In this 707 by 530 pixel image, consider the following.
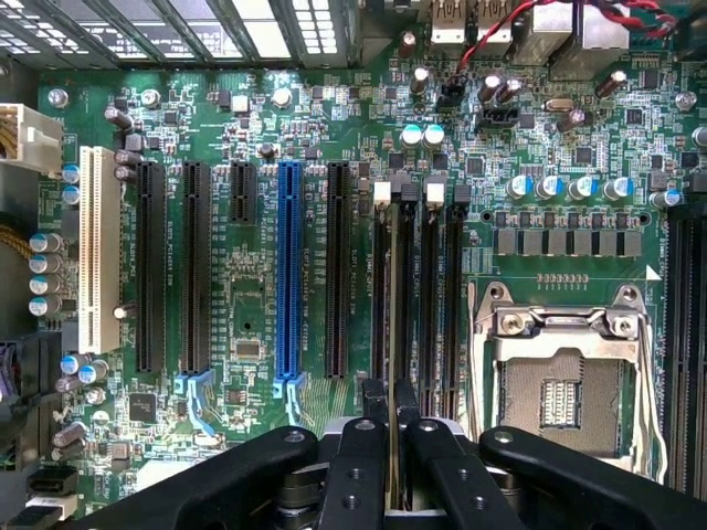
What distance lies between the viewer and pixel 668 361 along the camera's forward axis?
0.18 m

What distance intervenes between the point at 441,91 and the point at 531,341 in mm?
108

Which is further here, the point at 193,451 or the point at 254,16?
the point at 193,451

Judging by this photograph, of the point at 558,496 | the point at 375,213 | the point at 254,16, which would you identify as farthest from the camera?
the point at 375,213

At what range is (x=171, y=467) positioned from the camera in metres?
0.19

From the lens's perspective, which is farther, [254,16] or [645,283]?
[645,283]

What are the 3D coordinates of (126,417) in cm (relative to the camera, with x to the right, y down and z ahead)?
(-10.1, 6.6, 19.3)

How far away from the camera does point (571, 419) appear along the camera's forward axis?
7.20 inches

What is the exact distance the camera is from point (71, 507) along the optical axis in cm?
19.0

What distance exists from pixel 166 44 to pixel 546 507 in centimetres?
20.0

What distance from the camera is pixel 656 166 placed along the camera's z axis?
181 millimetres

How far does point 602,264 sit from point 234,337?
6.34 inches

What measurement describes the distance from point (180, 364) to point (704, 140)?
9.51 inches

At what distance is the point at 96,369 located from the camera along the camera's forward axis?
18.5 cm

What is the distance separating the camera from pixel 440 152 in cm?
18.6

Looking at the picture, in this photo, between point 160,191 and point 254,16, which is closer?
point 254,16

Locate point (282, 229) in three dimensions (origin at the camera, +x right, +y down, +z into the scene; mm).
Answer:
(-29, -17, 182)

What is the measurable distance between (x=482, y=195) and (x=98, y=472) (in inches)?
8.23

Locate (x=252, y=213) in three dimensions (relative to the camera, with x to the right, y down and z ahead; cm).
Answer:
(-4.3, -2.4, 18.5)

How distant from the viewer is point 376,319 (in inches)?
7.31

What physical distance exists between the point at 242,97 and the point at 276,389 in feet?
0.41

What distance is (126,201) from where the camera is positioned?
0.19 m

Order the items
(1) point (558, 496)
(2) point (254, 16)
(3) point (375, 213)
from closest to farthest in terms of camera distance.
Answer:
(1) point (558, 496)
(2) point (254, 16)
(3) point (375, 213)
